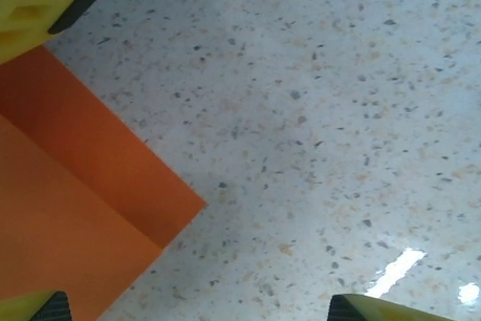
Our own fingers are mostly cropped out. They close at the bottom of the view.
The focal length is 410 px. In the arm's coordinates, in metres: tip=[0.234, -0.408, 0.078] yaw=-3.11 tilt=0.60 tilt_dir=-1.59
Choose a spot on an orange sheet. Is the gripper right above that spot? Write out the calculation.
Orange sheet: pixel (2, 225)
Spot straight below the gripper: (194, 271)
Offset right in the image ≈ -0.072 m
Offset up in the image ≈ 0.018 m
Image right, in the arm's axes = (cos(yaw), sin(yaw)) = (cos(-3.11), sin(-3.11)) = (-1.000, -0.032)
Image up, in the arm's axes = (-sin(yaw), cos(yaw)) = (0.032, -1.000)
Move = offset right × image right + offset up × image up = -0.072 × (-1.000, -0.032) + 0.018 × (0.032, -1.000) = (0.073, -0.016) m
New position = tip + move = (0.234, -0.408) + (0.073, -0.016) = (0.307, -0.424) m
Length of the move = √(0.073² + (-0.016)²) = 0.075 m
Lined up (within 0.02 m)? 0.075 ≥ 0.02, so no
